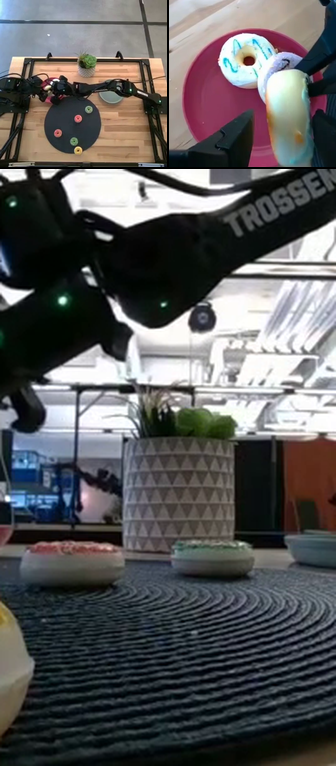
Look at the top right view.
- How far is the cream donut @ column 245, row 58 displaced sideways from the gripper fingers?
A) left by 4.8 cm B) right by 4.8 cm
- A)
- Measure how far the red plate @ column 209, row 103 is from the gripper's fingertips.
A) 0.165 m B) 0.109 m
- A)
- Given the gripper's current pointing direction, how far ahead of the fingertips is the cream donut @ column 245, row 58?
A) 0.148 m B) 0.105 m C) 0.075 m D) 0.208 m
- A)
